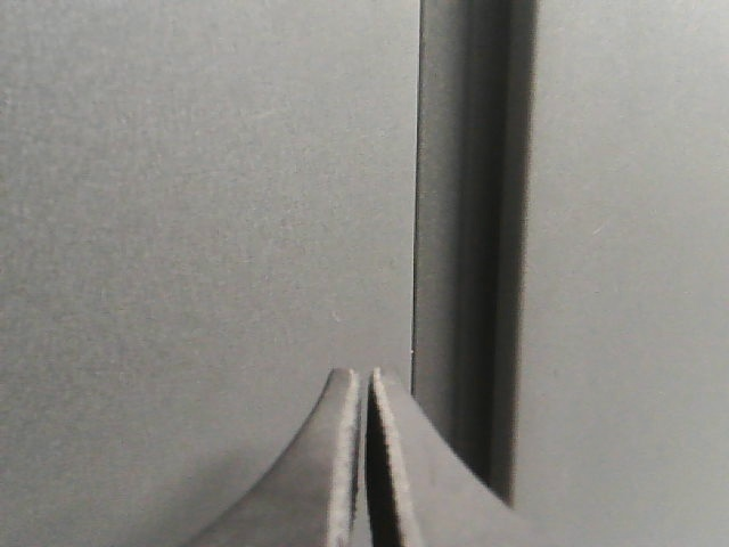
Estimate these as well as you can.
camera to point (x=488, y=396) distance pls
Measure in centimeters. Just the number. 23
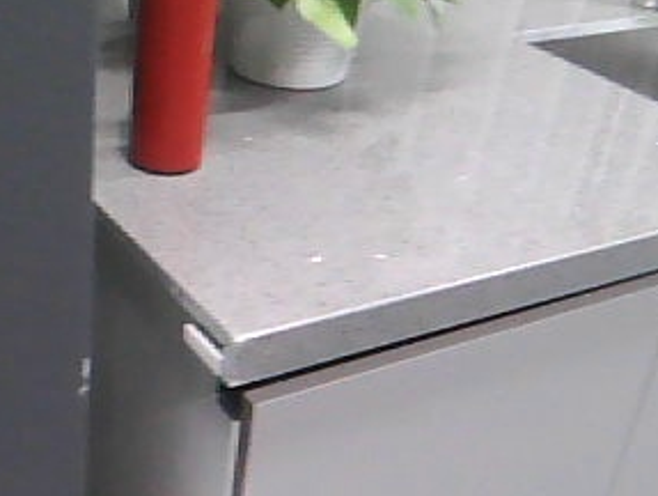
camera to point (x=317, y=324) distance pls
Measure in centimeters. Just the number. 80
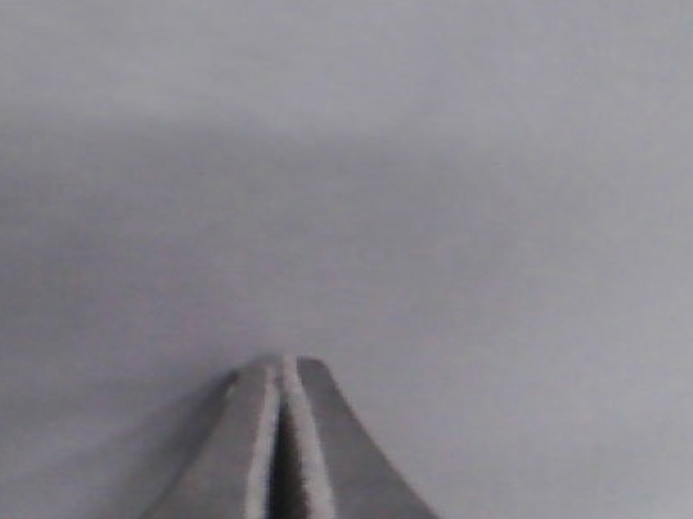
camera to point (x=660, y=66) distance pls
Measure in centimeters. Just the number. 14
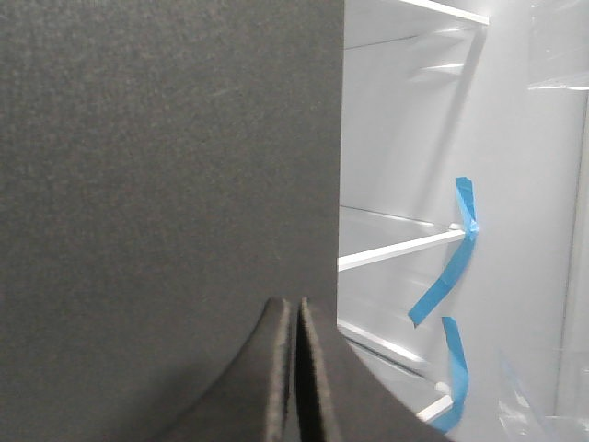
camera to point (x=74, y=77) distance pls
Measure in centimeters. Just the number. 15
